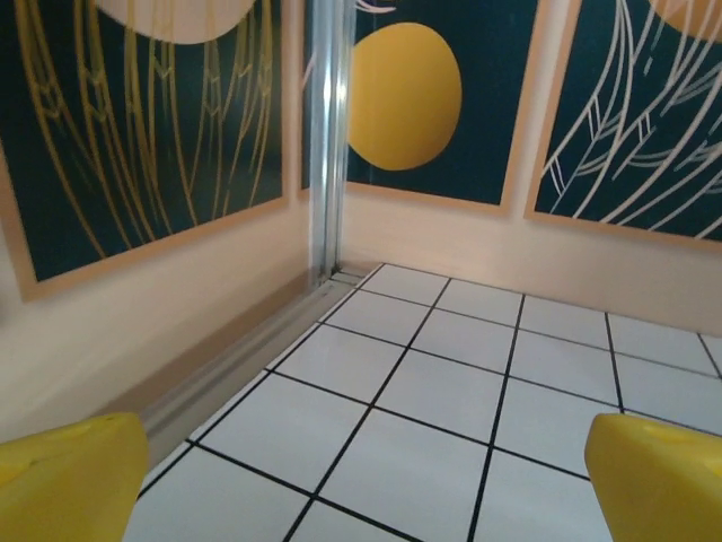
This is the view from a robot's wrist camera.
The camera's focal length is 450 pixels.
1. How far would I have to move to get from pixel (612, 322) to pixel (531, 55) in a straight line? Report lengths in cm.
32.6
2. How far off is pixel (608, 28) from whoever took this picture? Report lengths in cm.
46.5
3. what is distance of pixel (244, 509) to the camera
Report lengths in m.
0.279
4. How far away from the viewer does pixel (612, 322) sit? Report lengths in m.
0.537
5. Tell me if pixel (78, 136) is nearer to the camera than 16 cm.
Nope.
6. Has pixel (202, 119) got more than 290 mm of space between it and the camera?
Yep.
